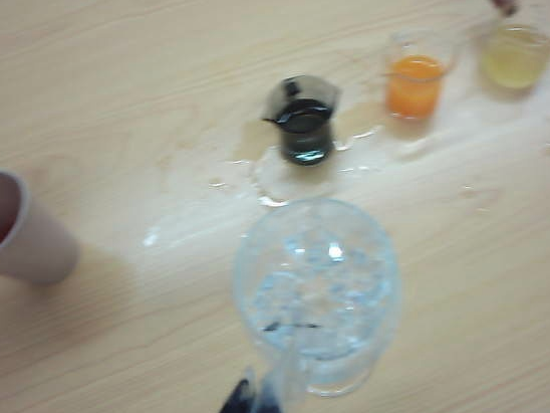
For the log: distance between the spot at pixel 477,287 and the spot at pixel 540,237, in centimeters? 6.9cm.
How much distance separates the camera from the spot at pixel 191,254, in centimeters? 40.6cm.
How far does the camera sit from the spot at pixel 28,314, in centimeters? 40.4cm.
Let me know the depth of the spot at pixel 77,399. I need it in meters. 0.366m.
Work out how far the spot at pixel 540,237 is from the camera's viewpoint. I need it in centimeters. 36.4cm.
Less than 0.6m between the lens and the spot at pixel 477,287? Yes.
